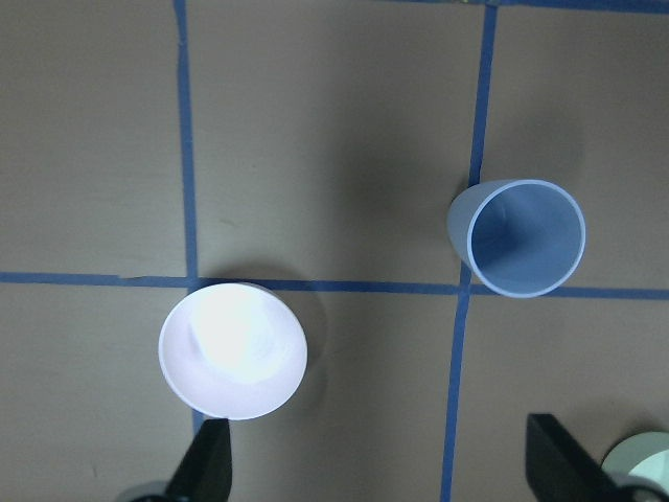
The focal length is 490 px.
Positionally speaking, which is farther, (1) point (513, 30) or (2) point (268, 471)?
(2) point (268, 471)

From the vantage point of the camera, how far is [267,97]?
0.400m

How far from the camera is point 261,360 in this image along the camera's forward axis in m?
0.448

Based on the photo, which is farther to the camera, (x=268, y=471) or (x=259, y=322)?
(x=268, y=471)

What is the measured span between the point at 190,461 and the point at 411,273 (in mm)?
335

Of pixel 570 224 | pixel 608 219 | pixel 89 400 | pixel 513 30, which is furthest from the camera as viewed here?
pixel 89 400

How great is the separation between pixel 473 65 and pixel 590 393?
323mm

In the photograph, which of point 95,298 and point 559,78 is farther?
point 95,298

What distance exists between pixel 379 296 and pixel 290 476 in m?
0.205

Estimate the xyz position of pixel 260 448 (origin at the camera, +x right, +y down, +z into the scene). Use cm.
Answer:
(-8.0, 19.3, 47.6)

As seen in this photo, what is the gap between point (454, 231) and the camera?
1.269 feet

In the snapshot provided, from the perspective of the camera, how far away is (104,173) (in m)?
0.414

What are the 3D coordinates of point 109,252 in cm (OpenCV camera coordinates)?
(-20.6, 0.3, 43.1)

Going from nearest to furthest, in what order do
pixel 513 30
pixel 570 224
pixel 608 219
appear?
pixel 570 224
pixel 513 30
pixel 608 219

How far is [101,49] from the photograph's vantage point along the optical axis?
38.9 cm

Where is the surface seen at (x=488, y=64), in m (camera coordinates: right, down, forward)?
(0.118, -0.150, 0.396)

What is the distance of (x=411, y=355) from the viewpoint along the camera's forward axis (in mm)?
455

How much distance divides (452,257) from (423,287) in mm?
36

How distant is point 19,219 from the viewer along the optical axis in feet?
1.385

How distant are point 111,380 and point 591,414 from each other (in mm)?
459

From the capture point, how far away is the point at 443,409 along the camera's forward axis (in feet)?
1.538

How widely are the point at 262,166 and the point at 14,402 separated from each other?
0.329m

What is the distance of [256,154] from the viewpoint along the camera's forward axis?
41.2 cm
